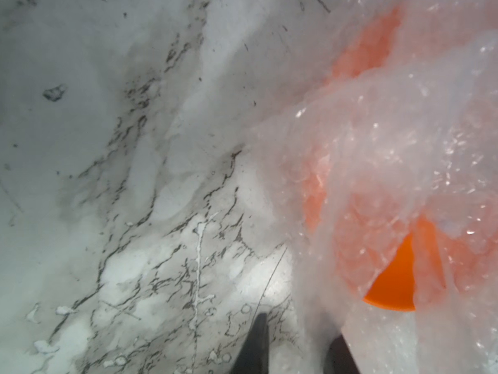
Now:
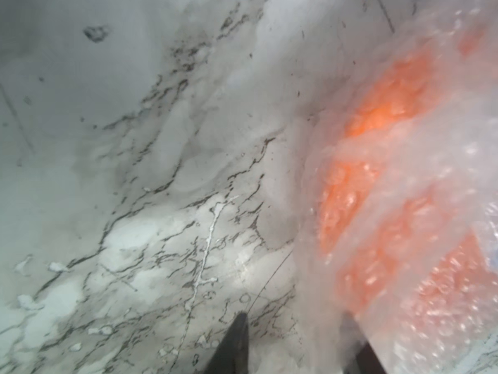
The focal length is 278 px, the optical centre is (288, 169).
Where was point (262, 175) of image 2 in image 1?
[236, 188]
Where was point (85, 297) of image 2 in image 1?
[94, 333]
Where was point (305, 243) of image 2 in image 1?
[294, 245]
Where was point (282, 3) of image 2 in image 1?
[219, 24]
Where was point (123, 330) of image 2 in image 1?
[135, 358]
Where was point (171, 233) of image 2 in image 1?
[161, 260]
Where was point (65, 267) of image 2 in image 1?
[70, 308]
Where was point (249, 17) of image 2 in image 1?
[191, 44]
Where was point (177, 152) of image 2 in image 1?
[151, 184]
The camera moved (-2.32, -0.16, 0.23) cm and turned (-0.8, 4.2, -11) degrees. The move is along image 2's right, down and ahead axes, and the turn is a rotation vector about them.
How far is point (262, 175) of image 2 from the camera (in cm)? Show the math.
Same point in image 1: (236, 188)
Lens distortion: small
Without the rotation = (236, 188) rotated by (0.8, -4.2, 11) degrees = (212, 172)
Parallax in x = 212 - 262 = -50 px
Pixels from centre = 212 - 288 = -76 px
Depth = (focal length * move right - pixels from centre * move ahead) / parallax = (278 * (-2.32) - (-76) * 0.23) / (-50) = (-644.96 - (-17.48)) / (-50) = -627.48 / (-50) = 12.5 cm
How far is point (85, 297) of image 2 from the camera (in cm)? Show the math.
Same point in image 1: (94, 333)
Lens distortion: small, but non-square pixels can throw off triangulation
Estimated depth ≈ 12.0 cm
